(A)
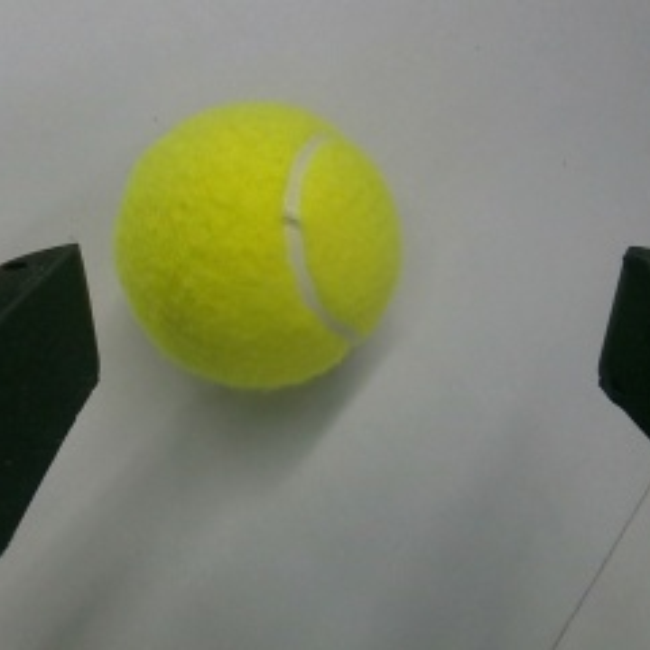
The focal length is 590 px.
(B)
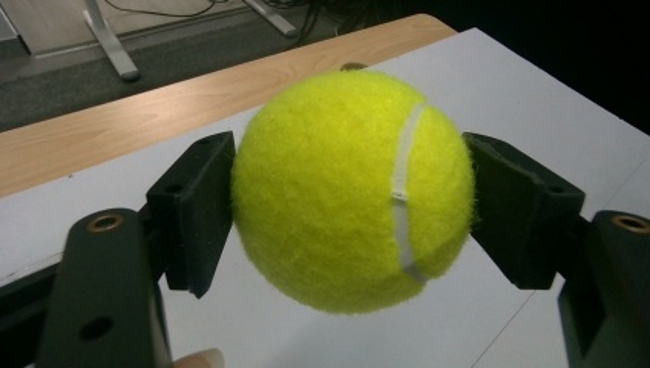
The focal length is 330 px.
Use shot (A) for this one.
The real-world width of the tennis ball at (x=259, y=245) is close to 6.0 centimeters.
